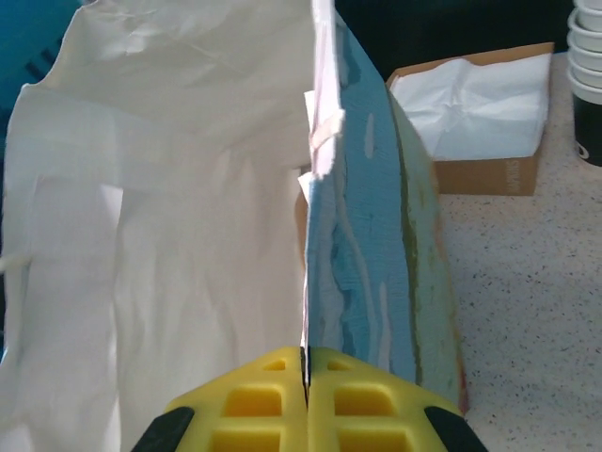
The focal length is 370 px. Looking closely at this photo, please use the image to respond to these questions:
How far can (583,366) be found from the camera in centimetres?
28.8

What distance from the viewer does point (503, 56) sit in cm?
48.8

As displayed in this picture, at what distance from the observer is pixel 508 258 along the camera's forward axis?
368 mm

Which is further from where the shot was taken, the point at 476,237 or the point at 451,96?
the point at 451,96

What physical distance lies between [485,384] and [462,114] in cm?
32.0

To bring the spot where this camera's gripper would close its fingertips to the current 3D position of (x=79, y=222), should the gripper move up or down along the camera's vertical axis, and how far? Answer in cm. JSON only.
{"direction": "up", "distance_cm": 3.9}

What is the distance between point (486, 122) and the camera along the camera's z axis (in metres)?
0.435

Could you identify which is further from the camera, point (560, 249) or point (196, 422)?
point (560, 249)

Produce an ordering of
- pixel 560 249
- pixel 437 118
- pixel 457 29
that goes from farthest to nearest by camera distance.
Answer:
pixel 457 29, pixel 437 118, pixel 560 249

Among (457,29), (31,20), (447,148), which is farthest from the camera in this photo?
(31,20)

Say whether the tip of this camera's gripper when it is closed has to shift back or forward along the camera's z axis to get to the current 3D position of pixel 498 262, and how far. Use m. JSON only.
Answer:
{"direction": "forward", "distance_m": 0.278}

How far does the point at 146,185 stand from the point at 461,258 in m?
0.315

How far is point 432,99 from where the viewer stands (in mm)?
504

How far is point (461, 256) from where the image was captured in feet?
1.286

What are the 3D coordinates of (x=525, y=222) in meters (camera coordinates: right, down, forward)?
(0.234, -0.008, 0.384)

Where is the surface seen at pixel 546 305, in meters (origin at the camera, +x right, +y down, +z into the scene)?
(0.218, 0.068, 0.327)

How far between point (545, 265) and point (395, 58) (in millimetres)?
457

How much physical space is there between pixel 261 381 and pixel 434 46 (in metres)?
0.669

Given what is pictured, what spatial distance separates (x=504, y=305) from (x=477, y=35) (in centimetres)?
44.2

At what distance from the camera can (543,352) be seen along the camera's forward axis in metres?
0.306

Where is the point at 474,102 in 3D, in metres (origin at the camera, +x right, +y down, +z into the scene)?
(0.220, -0.163, 0.467)

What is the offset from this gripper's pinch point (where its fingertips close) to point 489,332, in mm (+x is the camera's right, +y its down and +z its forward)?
(169, 59, 240)

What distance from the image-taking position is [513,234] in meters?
0.383

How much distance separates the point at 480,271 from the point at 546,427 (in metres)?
0.145

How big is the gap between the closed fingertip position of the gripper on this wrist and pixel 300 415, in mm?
32

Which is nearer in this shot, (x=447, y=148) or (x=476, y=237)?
(x=476, y=237)

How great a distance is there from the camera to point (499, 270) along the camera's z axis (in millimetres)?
365
